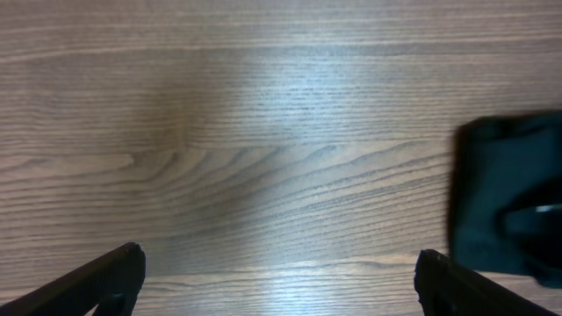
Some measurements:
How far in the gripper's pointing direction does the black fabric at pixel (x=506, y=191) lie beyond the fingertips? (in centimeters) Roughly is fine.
~17 cm
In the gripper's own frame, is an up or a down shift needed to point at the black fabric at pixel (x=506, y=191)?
down
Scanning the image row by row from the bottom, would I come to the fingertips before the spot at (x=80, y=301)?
no
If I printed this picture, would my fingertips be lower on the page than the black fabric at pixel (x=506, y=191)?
yes
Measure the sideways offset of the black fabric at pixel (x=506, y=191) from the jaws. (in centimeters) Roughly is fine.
23 cm right
